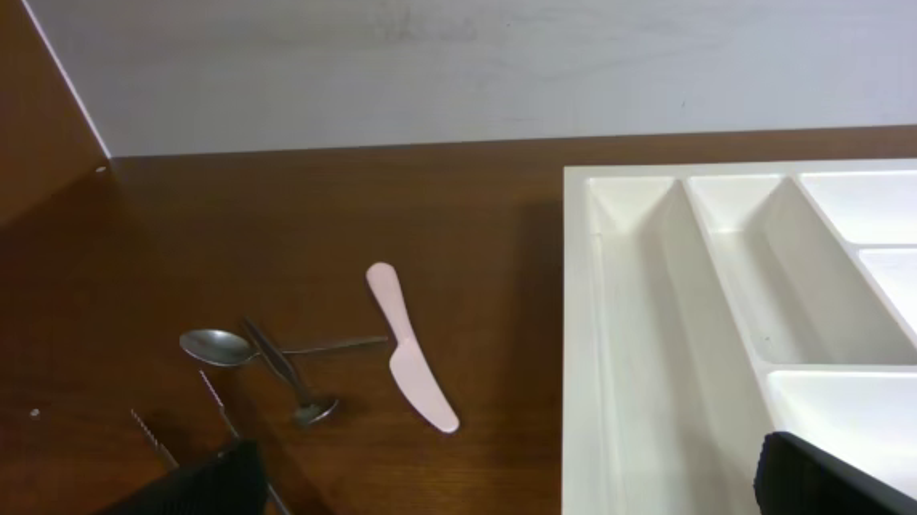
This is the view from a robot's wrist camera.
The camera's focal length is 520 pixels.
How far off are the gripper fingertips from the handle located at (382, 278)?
32.6 centimetres.
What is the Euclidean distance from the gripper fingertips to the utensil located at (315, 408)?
24.2 centimetres.
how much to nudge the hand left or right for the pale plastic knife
Left by 6.8 centimetres.
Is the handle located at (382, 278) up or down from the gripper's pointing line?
Down.
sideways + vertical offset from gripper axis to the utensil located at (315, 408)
Left by 11.7 centimetres and down by 12.9 centimetres.
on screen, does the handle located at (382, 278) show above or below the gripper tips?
Above.
